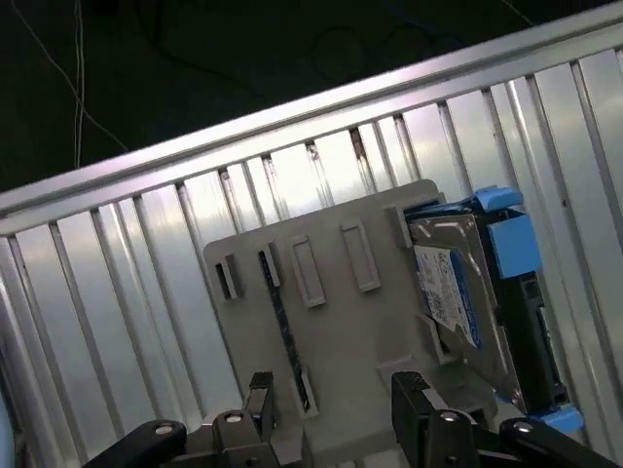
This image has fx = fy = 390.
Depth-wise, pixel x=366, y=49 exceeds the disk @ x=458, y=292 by 35 inches.
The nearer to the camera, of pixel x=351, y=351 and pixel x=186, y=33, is pixel x=351, y=351.
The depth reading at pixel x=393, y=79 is 13 inches.
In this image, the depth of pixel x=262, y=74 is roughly 44 inches.
